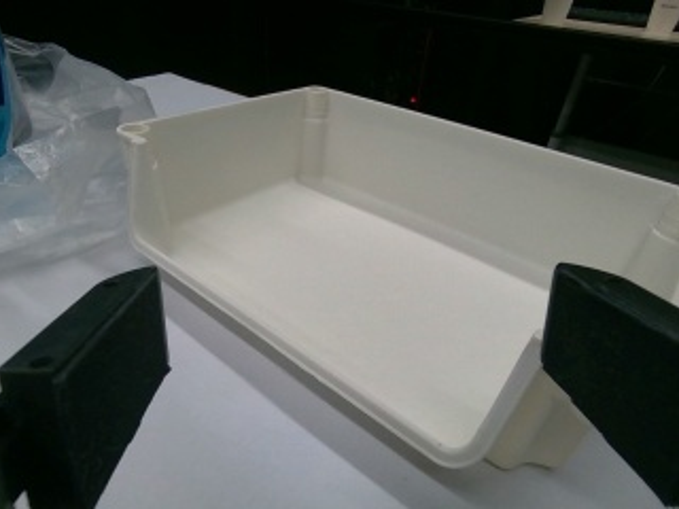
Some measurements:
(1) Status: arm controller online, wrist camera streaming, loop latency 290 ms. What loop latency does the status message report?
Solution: The status message reports a loop latency of 290 ms.
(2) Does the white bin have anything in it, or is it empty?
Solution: The white bin is empty.
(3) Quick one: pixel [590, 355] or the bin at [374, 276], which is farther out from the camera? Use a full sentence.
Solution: Looking at the bin at [374, 276] and pixel [590, 355], the one further back is the bin at [374, 276].
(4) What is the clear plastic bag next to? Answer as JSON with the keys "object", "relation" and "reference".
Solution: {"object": "clear plastic bag", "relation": "next to", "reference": "white bin"}
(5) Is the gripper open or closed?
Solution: The gripper is open, with its two black fingers apart.
